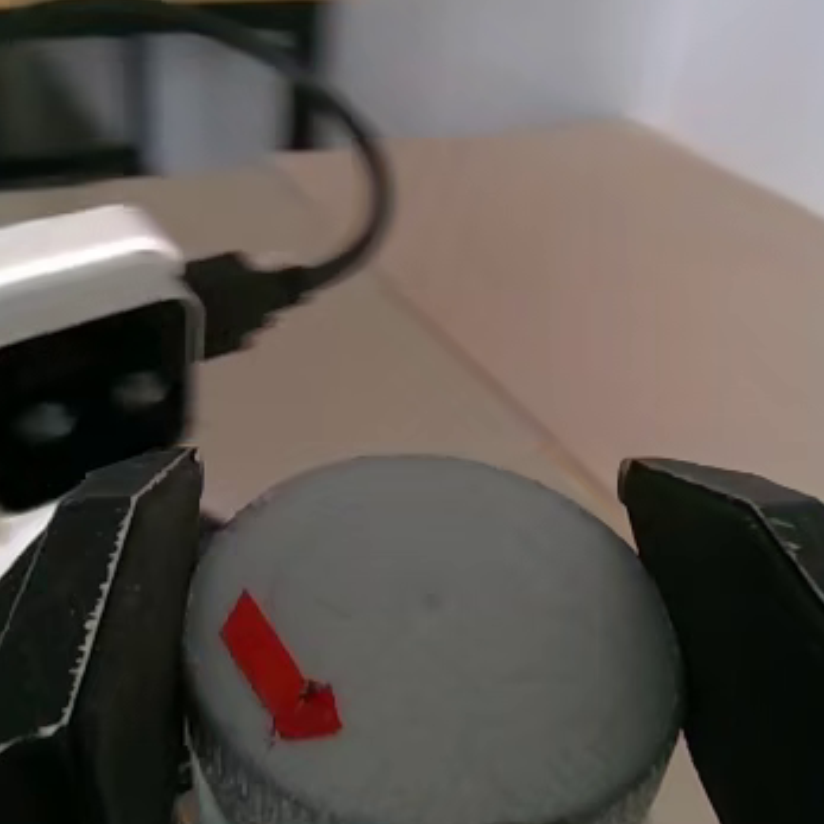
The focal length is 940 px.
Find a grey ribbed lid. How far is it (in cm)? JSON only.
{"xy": [480, 623], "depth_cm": 8.5}
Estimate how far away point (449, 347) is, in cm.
51.6
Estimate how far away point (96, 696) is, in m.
0.062
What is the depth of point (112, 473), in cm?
9.2
